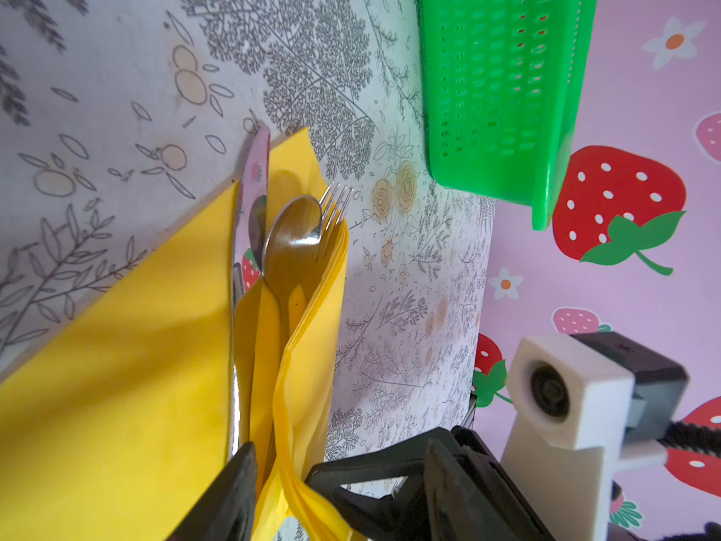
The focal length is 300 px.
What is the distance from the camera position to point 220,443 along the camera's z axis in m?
0.129

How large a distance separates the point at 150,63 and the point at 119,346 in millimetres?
85

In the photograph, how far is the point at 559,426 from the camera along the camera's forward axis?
11.7cm

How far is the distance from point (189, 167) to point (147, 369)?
0.069m

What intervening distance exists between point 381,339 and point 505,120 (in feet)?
0.580

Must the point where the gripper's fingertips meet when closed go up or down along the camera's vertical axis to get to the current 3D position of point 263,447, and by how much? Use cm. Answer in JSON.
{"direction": "down", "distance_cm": 2.5}

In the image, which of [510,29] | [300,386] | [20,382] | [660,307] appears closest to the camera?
[20,382]

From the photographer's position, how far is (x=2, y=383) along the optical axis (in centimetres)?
7.3

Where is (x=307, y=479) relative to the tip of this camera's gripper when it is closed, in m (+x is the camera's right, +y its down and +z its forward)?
(-0.018, 0.036, 0.044)

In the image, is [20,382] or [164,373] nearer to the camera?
[20,382]

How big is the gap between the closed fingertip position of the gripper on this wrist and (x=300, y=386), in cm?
4.6

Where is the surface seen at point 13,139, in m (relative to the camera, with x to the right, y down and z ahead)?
(-0.086, -0.031, 0.072)

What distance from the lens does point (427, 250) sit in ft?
1.037

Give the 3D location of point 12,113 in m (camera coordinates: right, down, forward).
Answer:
(-0.086, -0.036, 0.071)

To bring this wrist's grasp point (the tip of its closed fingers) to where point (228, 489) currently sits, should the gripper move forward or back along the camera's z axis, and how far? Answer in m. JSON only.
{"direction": "back", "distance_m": 0.023}

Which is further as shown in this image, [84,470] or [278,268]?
[278,268]

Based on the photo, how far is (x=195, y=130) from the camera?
10.9 centimetres

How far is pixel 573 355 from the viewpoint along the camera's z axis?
11.8 cm

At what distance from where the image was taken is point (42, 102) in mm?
75

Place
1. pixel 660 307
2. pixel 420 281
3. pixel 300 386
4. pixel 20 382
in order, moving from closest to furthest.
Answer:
pixel 20 382
pixel 300 386
pixel 420 281
pixel 660 307

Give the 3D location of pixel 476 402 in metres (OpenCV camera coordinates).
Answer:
(0.259, 0.279, 0.685)

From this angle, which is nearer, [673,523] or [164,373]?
[164,373]

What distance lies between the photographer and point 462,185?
0.276 m

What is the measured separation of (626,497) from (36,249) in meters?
0.830

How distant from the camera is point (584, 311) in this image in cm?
56.1

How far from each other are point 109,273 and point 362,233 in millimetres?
144

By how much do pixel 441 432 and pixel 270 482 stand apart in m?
0.092
